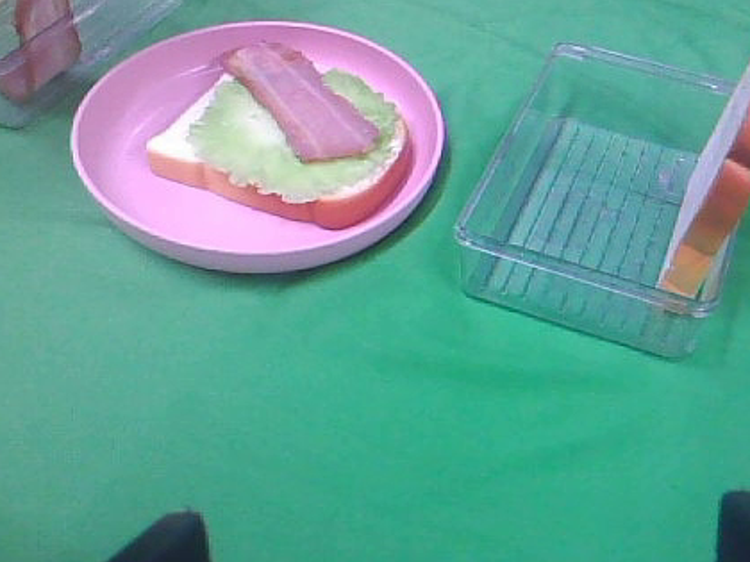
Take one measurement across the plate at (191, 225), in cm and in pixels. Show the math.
Real span ~ 20.2 cm
Opposite edges: (72, 147), (441, 147)
Span in pixels = 441 - 72 = 369 px
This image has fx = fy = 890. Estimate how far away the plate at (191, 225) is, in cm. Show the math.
Distance from the camera = focal length * real span / span in pixels = 890 * 20.2 / 369 = 48.7 cm
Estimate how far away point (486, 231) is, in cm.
48.4
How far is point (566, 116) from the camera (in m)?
0.576
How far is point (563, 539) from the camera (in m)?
0.381
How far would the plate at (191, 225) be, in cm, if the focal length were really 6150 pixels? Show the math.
Distance from the camera = focal length * real span / span in pixels = 6150 * 20.2 / 369 = 336.7 cm
